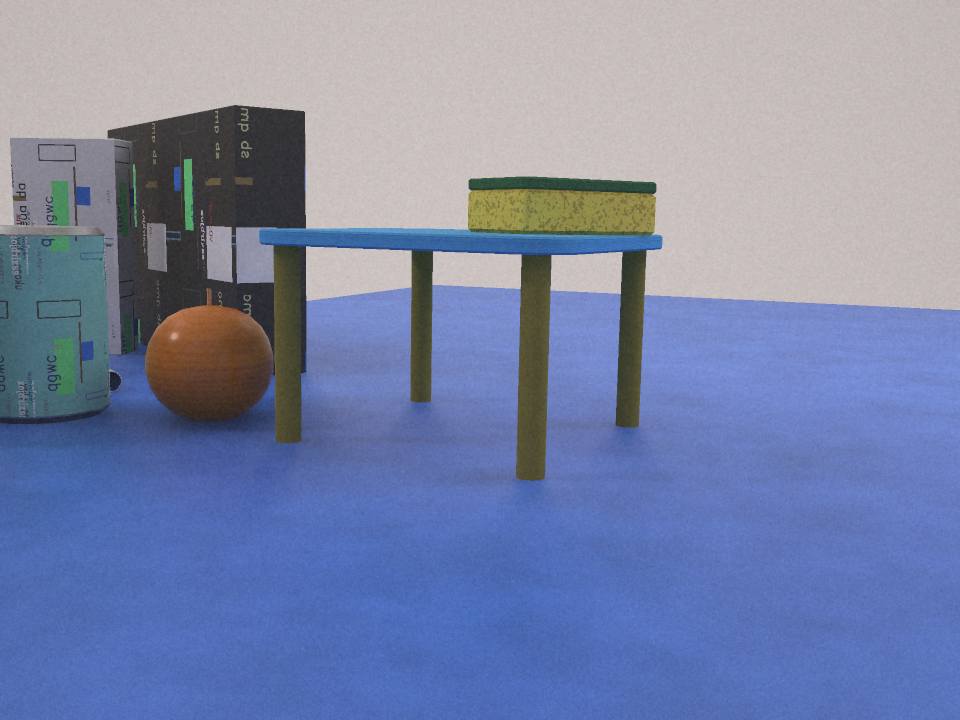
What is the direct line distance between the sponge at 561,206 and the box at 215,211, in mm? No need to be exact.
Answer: around 341 mm
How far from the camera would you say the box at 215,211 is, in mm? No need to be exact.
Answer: around 731 mm
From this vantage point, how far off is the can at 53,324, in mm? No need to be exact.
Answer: around 546 mm
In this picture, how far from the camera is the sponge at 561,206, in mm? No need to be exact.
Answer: around 489 mm
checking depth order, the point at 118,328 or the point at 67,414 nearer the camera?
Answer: the point at 67,414
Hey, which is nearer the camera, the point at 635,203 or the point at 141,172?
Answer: the point at 635,203
